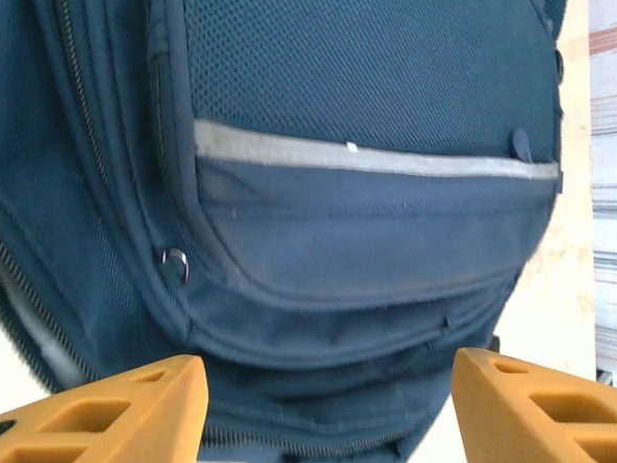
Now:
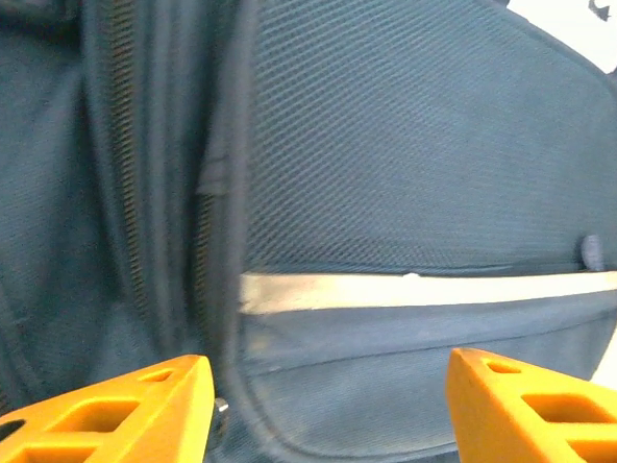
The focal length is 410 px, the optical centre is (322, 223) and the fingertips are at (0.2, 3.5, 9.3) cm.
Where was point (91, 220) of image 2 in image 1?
[42, 85]
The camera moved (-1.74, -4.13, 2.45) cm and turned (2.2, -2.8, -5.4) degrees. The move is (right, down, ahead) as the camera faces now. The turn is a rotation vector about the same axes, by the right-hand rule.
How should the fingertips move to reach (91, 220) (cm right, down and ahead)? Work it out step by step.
Same point in image 1: (42, 85)
Lens distortion: small
Without the rotation = (42, 85) rotated by (-2.2, 2.8, 5.4) degrees = (86, 83)
Parallax in y = 83 − 220 = -137 px
Pixels from centre = 83 − 223 = -140 px
Depth = (focal length × move down − pixels from centre × move ahead) ÷ parallax = (410 × (-4.13) − (-140) × 2.45) ÷ (-137) = (-1693.3 − (-343)) ÷ (-137) = -1350.3 ÷ (-137) = 9.9 cm
Right of the camera = (x − centre x) × depth ÷ focal length = (91 − 322) × 9.9 ÷ 410 = -5.6 cm
Down from the camera = (y − centre y) × depth ÷ focal length = (220 − 223) × 9.9 ÷ 410 = -0.1 cm
Offset = (right, down, depth) − fingertips = (-5.6, -0.1, 9.9) − (0.2, 3.5, 9.3) = (-5.8, -3.6, 0.6) cm
Is that point where the fingertips would close? no
